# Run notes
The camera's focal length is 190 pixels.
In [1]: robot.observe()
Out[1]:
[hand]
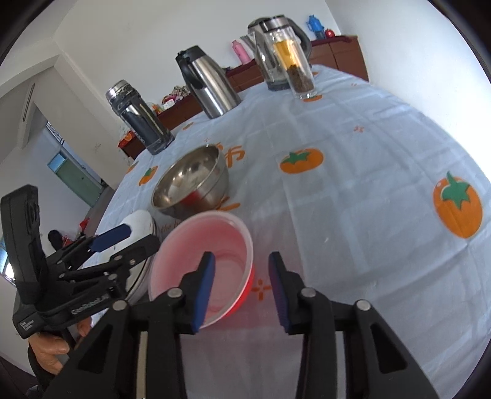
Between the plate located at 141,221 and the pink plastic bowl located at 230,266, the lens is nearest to the pink plastic bowl.
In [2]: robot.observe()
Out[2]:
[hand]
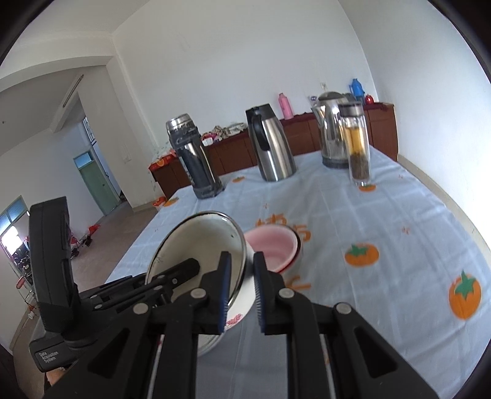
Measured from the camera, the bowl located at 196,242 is 17.4cm away.
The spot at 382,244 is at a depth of 26.2cm.
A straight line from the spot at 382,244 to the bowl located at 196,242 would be 30.9cm long.
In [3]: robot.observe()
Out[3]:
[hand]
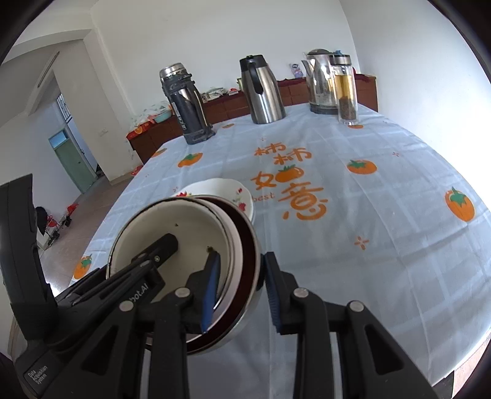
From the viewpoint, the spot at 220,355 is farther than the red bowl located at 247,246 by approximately 4.0cm.
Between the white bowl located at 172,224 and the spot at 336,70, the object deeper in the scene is the spot at 336,70.
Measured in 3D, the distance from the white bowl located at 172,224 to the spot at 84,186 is 648.3cm.
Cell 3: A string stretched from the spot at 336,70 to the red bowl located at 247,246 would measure 54.7cm.
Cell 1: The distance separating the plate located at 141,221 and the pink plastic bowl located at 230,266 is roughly 19.0cm.
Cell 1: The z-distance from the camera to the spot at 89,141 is 266.9cm.
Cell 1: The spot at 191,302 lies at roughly 7.5cm from the camera.
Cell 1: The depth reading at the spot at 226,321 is 16.2cm.
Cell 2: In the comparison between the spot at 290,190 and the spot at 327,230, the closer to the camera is the spot at 327,230.
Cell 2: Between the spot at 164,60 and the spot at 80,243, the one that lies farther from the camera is the spot at 80,243.
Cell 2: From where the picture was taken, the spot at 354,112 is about 33.7cm away.
